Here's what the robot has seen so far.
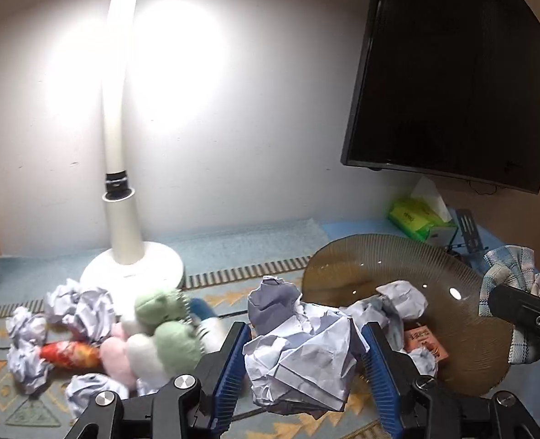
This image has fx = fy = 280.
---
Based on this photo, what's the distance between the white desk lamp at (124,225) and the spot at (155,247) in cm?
7.7cm
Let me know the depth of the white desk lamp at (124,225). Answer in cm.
33.7cm
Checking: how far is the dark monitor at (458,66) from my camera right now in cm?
34.6cm
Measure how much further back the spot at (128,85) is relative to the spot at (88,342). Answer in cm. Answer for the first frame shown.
9.4cm
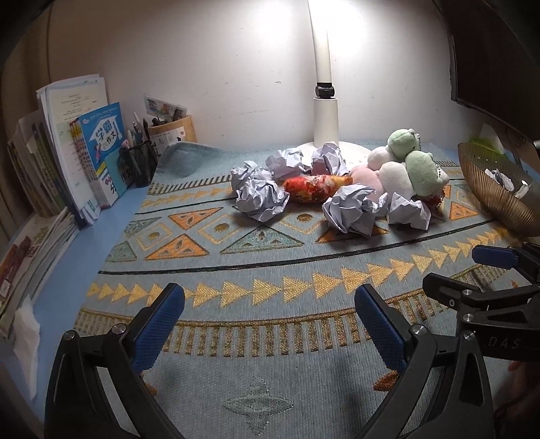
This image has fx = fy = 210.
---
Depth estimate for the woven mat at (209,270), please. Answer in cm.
19.4cm
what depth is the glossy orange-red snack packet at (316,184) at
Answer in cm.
23.3cm
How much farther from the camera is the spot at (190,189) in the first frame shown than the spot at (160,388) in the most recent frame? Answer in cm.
32.7cm
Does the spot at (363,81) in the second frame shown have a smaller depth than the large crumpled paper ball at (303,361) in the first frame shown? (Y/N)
N
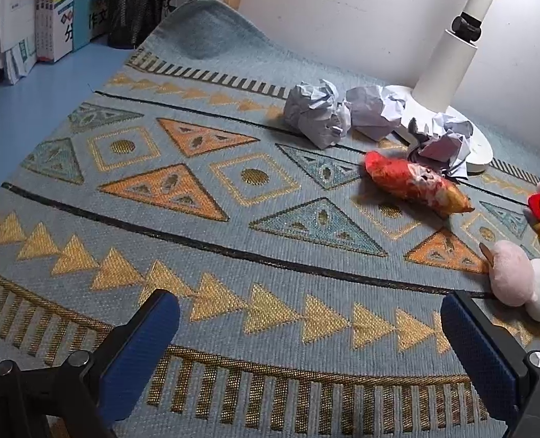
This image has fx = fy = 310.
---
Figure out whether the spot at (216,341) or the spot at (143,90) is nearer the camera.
the spot at (216,341)
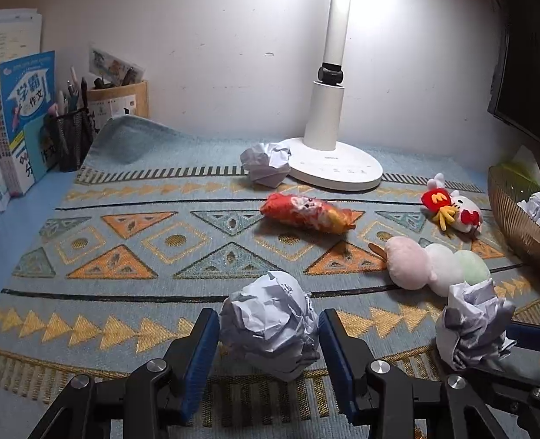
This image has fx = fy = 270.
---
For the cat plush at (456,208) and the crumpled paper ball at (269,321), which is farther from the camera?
the cat plush
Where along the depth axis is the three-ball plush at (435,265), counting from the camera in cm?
18.4cm
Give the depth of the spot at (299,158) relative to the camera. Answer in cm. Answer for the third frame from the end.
28.8cm
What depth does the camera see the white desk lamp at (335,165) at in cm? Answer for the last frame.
33.9cm
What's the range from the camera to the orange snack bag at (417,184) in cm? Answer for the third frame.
20.0cm
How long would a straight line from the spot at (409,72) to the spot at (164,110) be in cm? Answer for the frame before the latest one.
32.1cm
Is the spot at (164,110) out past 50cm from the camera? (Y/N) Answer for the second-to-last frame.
N
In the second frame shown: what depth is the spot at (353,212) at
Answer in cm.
17.6cm
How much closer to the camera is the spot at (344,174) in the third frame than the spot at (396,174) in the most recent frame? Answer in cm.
15.7cm
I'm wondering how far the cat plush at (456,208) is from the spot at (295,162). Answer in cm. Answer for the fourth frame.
20.7cm
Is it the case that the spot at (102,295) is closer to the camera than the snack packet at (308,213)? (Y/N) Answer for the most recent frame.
Y
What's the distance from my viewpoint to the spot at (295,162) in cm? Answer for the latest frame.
33.1cm
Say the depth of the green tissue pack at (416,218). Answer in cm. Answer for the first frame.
52.3cm
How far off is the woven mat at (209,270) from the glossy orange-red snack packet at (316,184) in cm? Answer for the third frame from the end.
15.0cm
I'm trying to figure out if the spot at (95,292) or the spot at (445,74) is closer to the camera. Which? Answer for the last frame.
the spot at (95,292)
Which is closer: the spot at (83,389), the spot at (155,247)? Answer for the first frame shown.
the spot at (83,389)
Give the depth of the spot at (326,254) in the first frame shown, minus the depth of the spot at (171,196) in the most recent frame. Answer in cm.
6.1cm
